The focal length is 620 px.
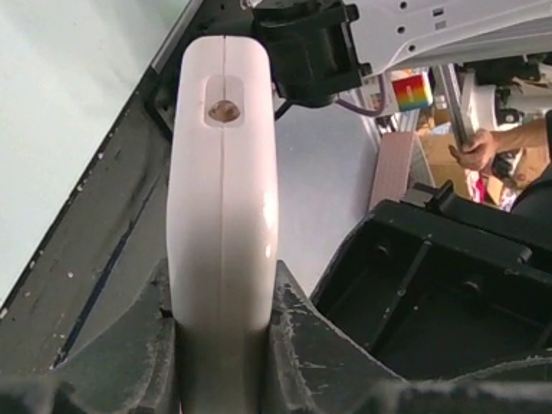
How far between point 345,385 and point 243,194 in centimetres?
3.1

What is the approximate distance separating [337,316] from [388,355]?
2.1 centimetres

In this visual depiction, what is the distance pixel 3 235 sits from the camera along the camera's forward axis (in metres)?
0.378

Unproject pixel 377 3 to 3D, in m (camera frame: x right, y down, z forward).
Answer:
(0.076, -0.155, 0.472)

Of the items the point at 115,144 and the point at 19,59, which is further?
the point at 115,144

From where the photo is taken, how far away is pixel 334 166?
83.9cm

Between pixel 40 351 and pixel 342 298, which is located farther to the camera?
pixel 40 351

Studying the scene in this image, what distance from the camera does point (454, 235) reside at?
18.5 cm

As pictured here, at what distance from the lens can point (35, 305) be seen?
1.303 ft

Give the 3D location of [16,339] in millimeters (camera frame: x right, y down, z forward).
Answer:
(-165, 84, 383)

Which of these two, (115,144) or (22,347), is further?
(115,144)

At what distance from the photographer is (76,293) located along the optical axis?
1.407 feet

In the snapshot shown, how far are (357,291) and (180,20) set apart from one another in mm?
413

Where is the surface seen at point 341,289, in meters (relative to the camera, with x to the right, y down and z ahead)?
(0.020, 0.026, 0.196)

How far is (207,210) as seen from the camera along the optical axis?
90mm

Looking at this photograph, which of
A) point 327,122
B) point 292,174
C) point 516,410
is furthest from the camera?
point 327,122

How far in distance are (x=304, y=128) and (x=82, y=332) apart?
0.416 meters

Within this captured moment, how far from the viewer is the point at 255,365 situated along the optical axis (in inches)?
4.13

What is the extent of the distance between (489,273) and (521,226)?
0.072 ft

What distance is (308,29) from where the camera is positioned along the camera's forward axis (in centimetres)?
47.5

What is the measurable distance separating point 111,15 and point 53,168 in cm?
13.5

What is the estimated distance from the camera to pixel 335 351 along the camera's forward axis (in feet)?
0.292

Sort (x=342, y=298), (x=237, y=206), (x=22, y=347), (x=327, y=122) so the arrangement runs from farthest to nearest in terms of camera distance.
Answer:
1. (x=327, y=122)
2. (x=22, y=347)
3. (x=342, y=298)
4. (x=237, y=206)
